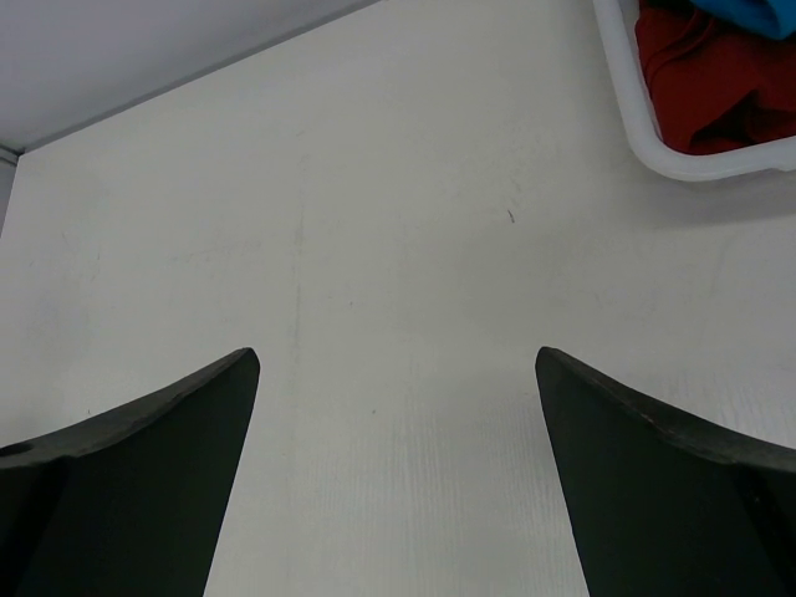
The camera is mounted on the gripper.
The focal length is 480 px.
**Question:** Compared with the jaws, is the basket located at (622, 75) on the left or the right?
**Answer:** right

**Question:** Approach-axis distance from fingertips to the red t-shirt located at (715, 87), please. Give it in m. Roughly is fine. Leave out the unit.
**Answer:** 0.17

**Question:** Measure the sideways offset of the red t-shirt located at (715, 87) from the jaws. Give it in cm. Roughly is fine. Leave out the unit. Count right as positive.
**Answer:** +17

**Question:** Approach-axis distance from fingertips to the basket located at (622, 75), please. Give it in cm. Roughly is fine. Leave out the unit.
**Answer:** 20

